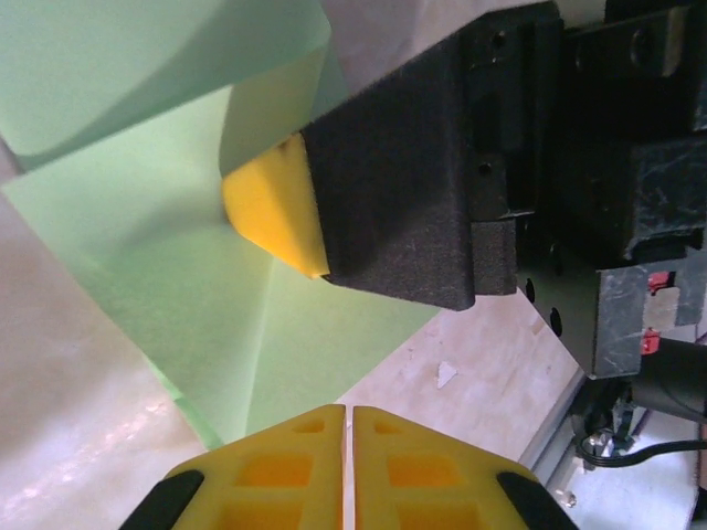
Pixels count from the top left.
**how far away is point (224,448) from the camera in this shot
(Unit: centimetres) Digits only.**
7

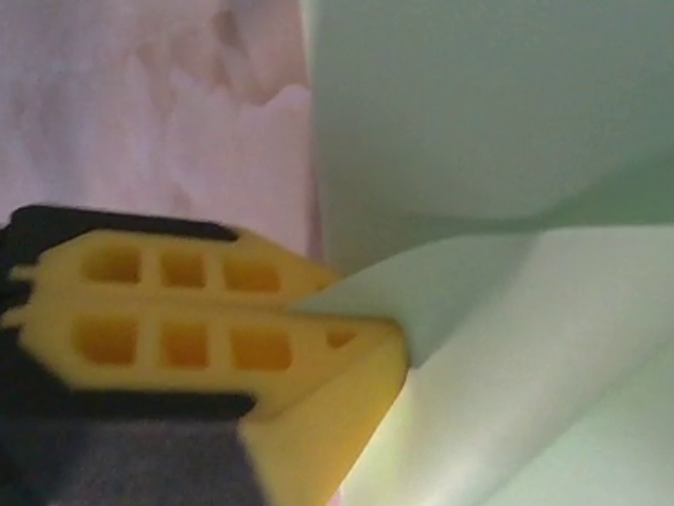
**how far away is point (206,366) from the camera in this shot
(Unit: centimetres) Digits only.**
11

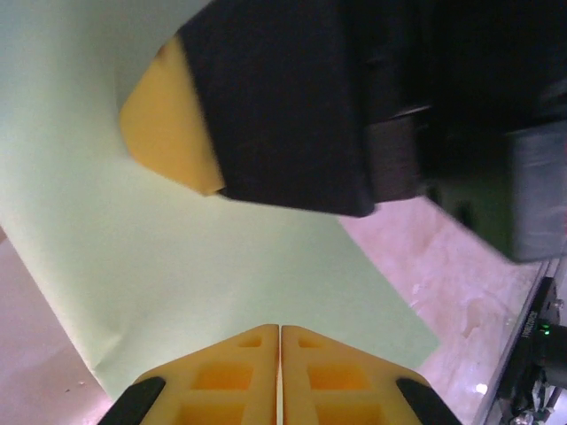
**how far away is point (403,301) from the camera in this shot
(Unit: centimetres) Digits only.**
20

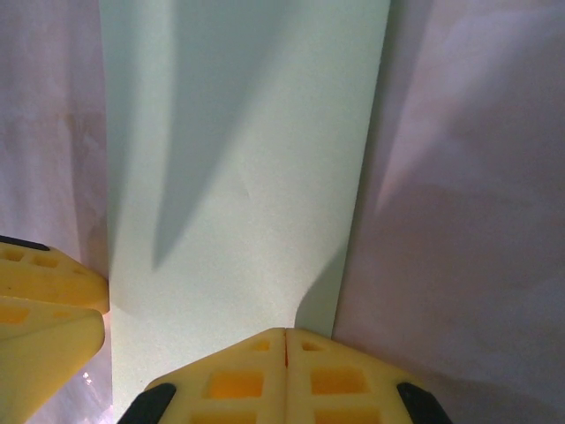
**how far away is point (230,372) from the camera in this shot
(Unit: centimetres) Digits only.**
7

